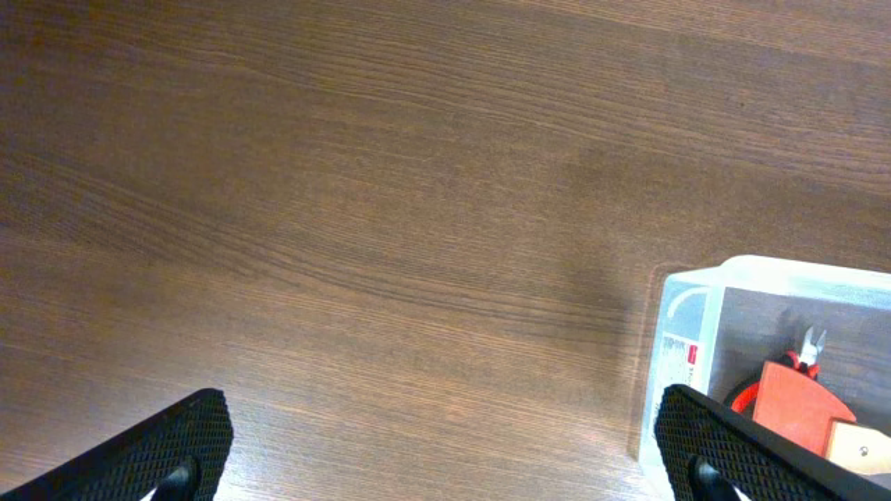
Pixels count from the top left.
Lining my fingers up with the container near (741, 308) takes a sideways move of 9.5 in right.
For the fingertips to be even with the container near (741, 308), the arm must advance 9.4 in.
